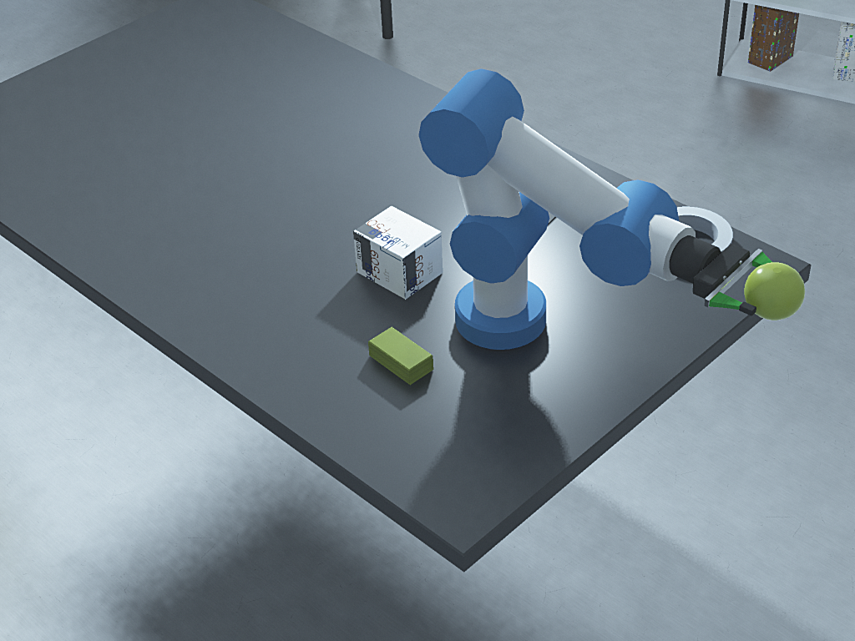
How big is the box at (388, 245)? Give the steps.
Actual span ≈ 12.5 cm
Edges: (357, 228), (439, 274)
Span in pixels = √((439 - 357)² + (274 - 228)²) = 94 px
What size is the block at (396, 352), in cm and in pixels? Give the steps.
Actual span ≈ 8.0 cm
Edges: (375, 337), (426, 373)
Span in pixels = √((426 - 375)² + (373 - 337)²) = 62 px
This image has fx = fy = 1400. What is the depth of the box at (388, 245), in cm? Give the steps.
Depth = focal length × actual span / span in pixels = 1400 × 12.5 / 94 = 186.2 cm
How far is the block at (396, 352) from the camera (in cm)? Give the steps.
Depth = focal length × actual span / span in pixels = 1400 × 8.0 / 62 = 180.6 cm
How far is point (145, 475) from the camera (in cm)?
244.3
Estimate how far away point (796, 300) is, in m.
1.528
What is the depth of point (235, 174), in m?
2.063
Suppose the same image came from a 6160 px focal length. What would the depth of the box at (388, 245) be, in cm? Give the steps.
Depth = focal length × actual span / span in pixels = 6160 × 12.5 / 94 = 819.1 cm
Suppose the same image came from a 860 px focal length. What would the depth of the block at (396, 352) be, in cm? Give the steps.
Depth = focal length × actual span / span in pixels = 860 × 8.0 / 62 = 111.0 cm
